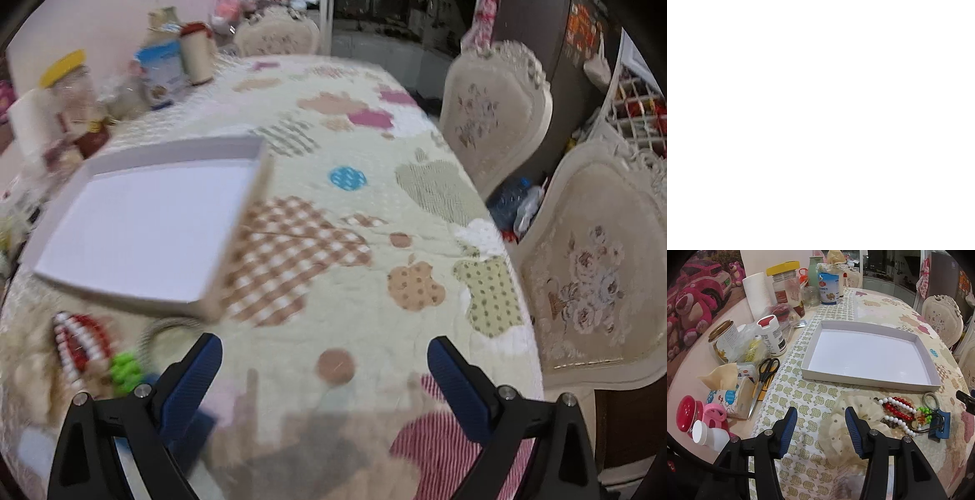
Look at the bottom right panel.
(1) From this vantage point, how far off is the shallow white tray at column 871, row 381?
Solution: 8.3 inches
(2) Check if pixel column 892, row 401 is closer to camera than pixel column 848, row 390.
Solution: yes
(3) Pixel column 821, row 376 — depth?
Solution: 9.2 inches
